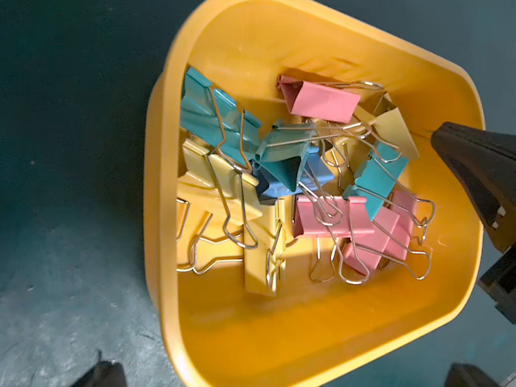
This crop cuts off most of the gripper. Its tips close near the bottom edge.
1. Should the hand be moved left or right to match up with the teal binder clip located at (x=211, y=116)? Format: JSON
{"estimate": "left"}
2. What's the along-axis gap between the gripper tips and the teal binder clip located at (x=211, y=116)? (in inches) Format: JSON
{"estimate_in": 4.3}
